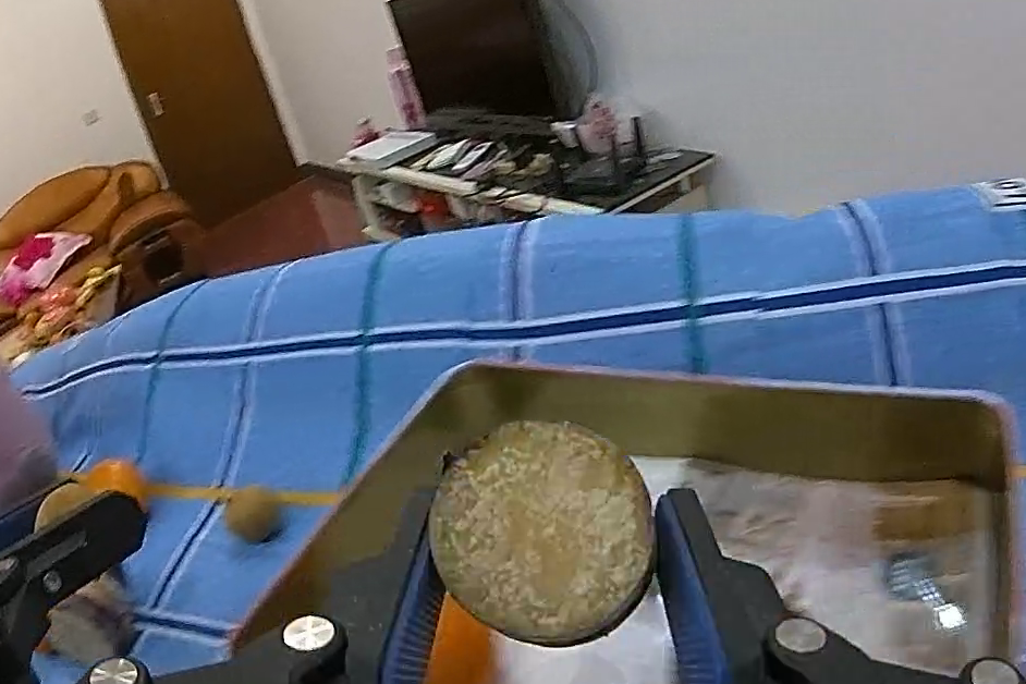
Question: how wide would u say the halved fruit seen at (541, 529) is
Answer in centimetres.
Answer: 3.5 centimetres.

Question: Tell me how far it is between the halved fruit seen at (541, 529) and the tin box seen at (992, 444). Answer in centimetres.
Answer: 15.6 centimetres.

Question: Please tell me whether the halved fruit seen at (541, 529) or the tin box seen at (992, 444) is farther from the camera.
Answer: The tin box.

